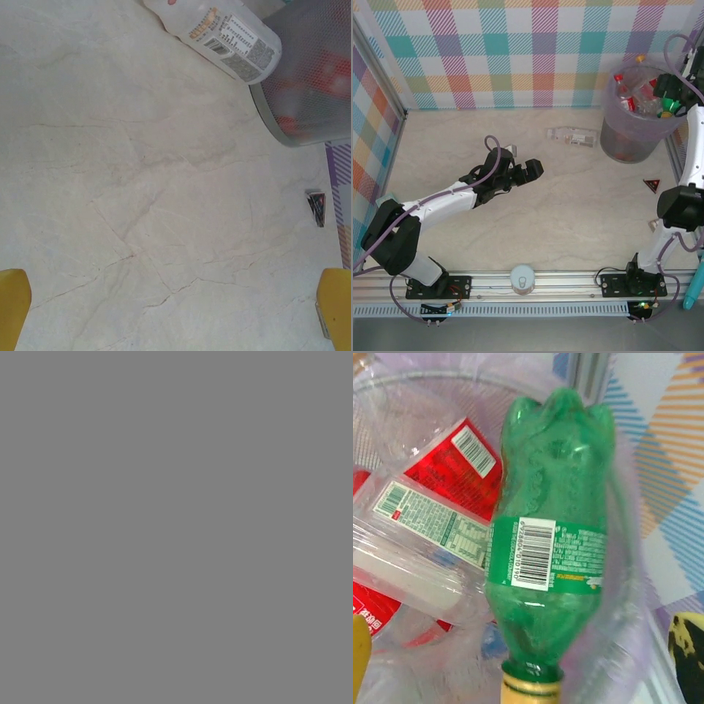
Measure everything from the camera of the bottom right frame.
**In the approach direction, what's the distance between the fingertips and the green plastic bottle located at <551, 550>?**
~5.4 centimetres

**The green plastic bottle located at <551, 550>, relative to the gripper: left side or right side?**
Right

